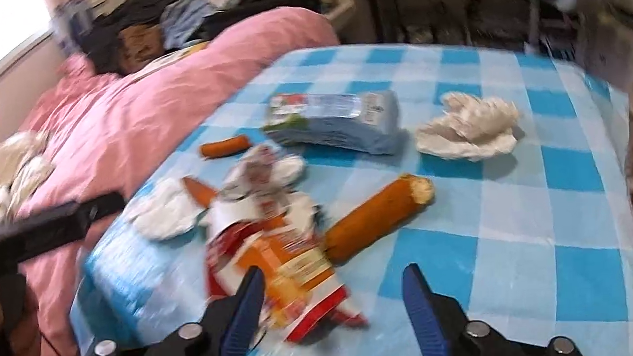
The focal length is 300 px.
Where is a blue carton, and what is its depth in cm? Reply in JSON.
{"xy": [338, 121], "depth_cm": 24.4}
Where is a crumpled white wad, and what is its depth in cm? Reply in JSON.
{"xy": [470, 126], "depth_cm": 22.3}
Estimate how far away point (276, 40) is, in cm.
54.6
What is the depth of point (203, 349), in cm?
7.1
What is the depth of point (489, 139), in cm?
22.5
